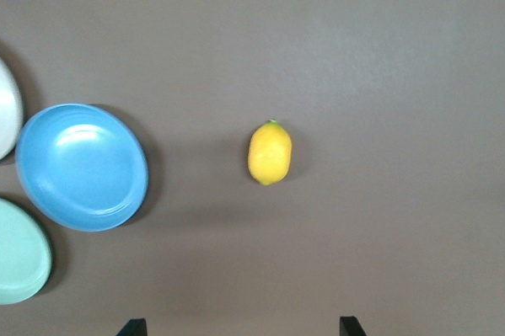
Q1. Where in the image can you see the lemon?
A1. (270, 152)

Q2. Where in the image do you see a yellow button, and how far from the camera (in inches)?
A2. No yellow button visible.

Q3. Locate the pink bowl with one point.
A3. Pink bowl not found.

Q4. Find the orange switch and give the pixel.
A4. Orange switch not visible.

